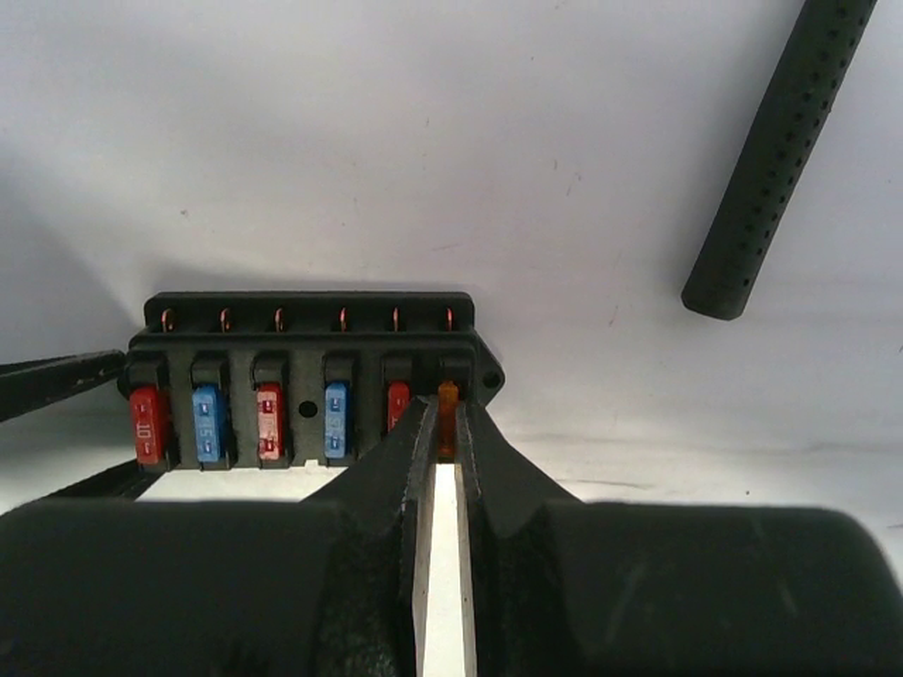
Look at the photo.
Still short of the hammer at <769, 169> after the jaws advance 3 cm straight ahead? Write 1 for yes and 0 for no.
1
In the left-right direction, how far is the hammer at <769, 169> from the fingers?
Right 10 cm.
